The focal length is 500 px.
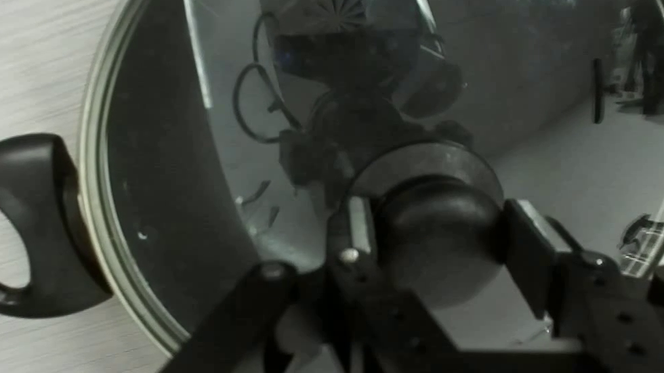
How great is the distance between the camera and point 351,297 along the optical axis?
10.8 cm

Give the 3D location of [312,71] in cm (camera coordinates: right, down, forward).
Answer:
(-0.8, -4.6, 19.7)

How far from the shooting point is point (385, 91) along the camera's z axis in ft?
0.65

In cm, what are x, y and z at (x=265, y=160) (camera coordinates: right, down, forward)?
(-2.8, -1.1, 20.8)

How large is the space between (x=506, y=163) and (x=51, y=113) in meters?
0.26

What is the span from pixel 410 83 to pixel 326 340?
11.5cm

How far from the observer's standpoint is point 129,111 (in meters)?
0.20

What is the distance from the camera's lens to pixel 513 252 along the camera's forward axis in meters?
0.16

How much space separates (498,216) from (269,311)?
85 mm

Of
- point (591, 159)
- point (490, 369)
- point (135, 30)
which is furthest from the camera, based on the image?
point (591, 159)

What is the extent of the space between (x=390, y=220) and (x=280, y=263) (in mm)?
47

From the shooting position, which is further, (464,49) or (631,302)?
(464,49)

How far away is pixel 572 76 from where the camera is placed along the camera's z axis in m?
0.20

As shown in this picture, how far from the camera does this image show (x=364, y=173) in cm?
16.7

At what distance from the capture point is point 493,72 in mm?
198

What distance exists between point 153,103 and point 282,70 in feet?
0.17

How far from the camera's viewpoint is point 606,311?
0.10 metres

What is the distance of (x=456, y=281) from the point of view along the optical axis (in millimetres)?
160

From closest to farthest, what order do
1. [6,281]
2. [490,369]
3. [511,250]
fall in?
[490,369]
[511,250]
[6,281]

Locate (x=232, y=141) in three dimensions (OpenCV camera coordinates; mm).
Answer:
(-41, -19, 205)

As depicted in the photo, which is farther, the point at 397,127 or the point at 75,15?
the point at 75,15

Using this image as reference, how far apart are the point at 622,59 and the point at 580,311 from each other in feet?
0.45
